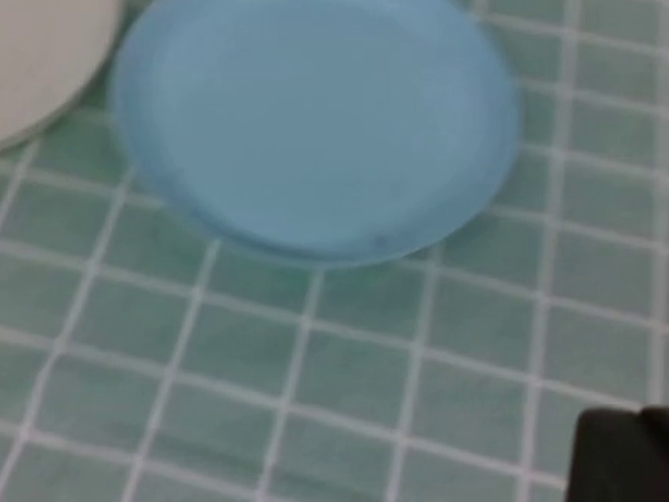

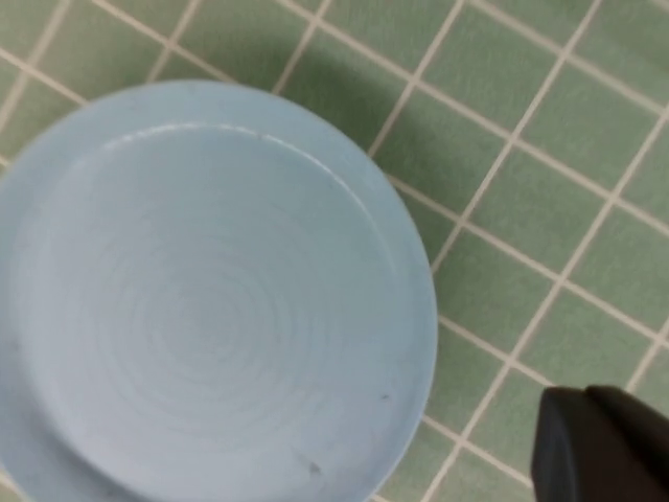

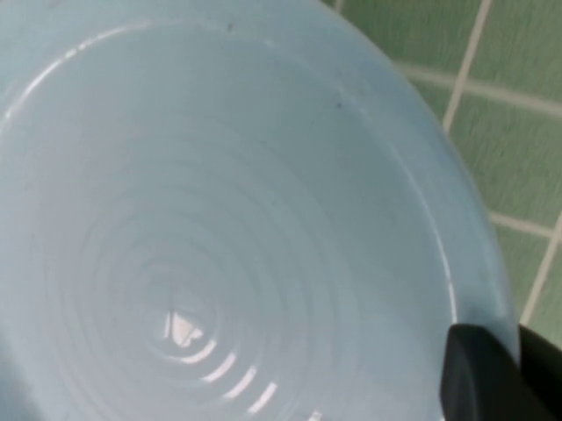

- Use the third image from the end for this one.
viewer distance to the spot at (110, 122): 43.6 cm
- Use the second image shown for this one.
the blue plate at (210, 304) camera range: 27.2 cm
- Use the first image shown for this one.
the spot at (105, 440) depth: 36.3 cm
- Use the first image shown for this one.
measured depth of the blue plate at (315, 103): 45.4 cm
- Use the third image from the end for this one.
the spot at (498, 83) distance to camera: 46.9 cm
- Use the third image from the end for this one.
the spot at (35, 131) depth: 41.8 cm
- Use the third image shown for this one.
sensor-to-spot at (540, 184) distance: 20.5 cm
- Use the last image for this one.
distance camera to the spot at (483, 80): 20.0 cm
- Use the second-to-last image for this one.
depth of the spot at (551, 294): 27.6 cm
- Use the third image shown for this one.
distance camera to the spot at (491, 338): 10.5 cm
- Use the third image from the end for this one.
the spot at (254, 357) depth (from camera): 38.7 cm
